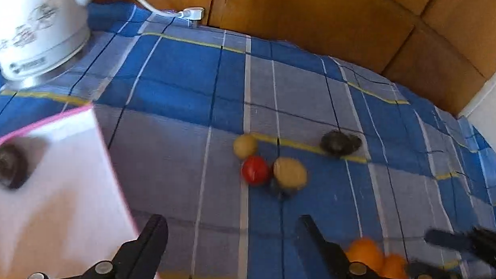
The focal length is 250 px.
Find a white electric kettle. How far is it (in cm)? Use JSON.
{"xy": [37, 31], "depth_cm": 18.9}
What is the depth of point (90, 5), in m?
0.342
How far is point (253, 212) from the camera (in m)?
0.220
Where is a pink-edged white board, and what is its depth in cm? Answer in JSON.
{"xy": [68, 218], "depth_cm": 16.9}
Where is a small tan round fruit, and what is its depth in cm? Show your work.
Location: (244, 146)
Edges: (234, 152), (255, 139)
Span in the image = sqrt((255 - 234)^2 + (152 - 139)^2) = 25 px
Real span: about 2.5 cm
Distance = focal length * real span / span in the image = 250 * 2.5 / 25 = 25.0 cm
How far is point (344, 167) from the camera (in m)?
0.280
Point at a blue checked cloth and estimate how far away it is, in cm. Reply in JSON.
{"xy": [173, 91], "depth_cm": 27.4}
